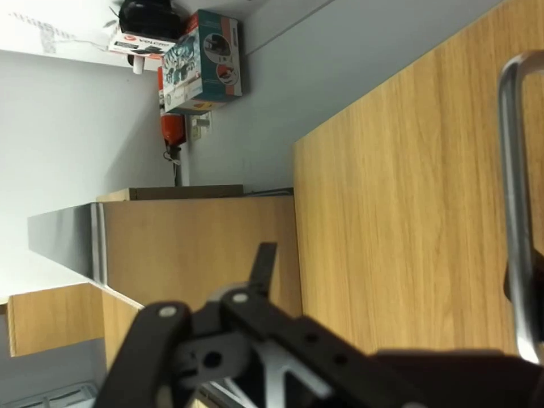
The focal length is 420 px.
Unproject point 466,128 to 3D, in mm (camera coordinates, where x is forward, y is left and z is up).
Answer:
(327, -158, 62)

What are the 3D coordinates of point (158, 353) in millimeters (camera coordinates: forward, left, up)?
(95, 25, -33)

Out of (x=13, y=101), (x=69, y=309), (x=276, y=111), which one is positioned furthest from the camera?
(x=69, y=309)

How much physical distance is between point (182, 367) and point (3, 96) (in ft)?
5.686

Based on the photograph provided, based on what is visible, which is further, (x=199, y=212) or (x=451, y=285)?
(x=199, y=212)

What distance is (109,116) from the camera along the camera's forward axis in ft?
5.530

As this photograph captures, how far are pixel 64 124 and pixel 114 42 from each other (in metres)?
0.454

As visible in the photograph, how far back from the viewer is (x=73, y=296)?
2.354 meters

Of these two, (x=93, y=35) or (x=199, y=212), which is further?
(x=93, y=35)

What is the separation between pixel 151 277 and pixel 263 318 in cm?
35.8

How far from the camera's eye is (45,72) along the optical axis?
1591 millimetres

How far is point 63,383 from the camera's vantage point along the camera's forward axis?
348.1cm

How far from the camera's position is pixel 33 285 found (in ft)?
5.021

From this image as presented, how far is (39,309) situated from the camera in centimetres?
227.6

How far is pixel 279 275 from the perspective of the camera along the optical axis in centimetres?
52.1

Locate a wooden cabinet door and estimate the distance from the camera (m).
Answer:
[390,204], 0.399 m

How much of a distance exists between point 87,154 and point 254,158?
28.54 inches

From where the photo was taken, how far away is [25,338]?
2250mm

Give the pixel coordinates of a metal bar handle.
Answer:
(513, 169)

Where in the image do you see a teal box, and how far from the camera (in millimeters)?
[220,54], 1247 millimeters
